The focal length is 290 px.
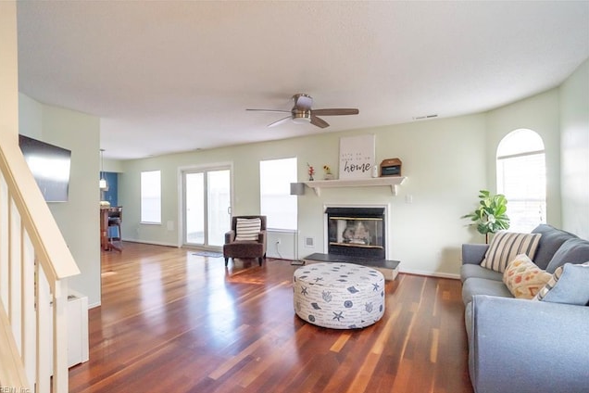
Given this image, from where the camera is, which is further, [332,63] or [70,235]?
[70,235]

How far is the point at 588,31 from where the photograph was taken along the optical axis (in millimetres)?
2022

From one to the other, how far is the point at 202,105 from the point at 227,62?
1.17 meters

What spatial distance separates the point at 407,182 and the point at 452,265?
1386 mm

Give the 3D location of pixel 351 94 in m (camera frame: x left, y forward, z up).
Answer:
(-0.62, 3.10, 1.11)

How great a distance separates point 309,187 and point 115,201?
6.11 meters

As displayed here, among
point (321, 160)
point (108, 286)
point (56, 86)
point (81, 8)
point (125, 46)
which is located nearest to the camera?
point (81, 8)

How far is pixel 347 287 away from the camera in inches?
101

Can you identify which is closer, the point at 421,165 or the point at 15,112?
the point at 15,112

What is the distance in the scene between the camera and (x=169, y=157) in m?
7.15

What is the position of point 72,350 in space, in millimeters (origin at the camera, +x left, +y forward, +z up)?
(1585, 2038, -1102)

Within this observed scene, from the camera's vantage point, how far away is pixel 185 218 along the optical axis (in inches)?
276

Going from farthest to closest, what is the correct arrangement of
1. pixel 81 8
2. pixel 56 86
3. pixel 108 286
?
pixel 108 286 > pixel 56 86 > pixel 81 8

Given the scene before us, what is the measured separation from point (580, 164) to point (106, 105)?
4.87 m

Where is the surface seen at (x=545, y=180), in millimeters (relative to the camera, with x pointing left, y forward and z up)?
(-2887, 3292, 186)

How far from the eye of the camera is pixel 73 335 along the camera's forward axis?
2.07 meters

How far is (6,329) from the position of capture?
1.06 m

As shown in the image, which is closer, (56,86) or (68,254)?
(68,254)

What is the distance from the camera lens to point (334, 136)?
198 inches

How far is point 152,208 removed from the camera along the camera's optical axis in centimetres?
756

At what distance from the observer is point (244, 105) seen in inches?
133

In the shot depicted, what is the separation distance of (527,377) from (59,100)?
4450 mm

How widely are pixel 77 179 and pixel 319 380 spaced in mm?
3306
